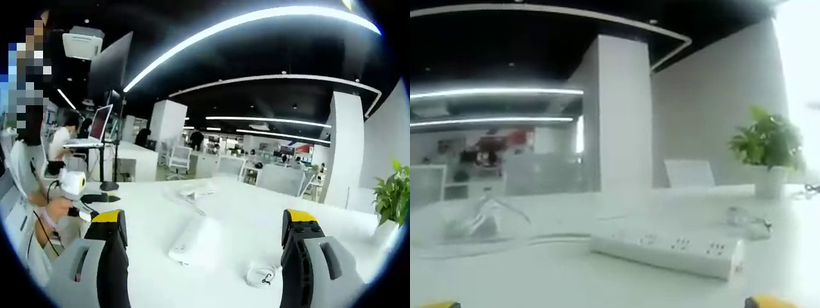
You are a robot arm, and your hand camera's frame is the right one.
1. Say how much deeper the potted plant at (766, 144) sits than the white power strip at (670, 249). (Unit: centimeters) A rough figure will do. Tell me briefly.
Roughly 55 centimeters farther from the camera.
2. Would pixel (766, 101) be farther from the viewpoint than pixel (496, 131)? (Y/N)
N
3. If I drew a straight line from the potted plant at (766, 144) to the white power strip at (670, 249), how long would it be in centimeters? A rough figure will do. Tell me briefly.
I get 76 centimeters.
4. What's the z-distance of pixel (773, 210) from the camera in centimeters? A rough figure will do. Tell me briefly.
It's 62 centimeters away.
5. What's the camera's distance to pixel (742, 119) in centimeters? A rough figure will do. Tell me briefly.
Around 246 centimeters.
6. depth of pixel (467, 149)
(Unit: centimeters) A rough figure will do. Tell me briefly.
I'd say 381 centimeters.
7. Less than 60 centimeters from the camera: is that where pixel (607, 266) is? (Y/N)
Y
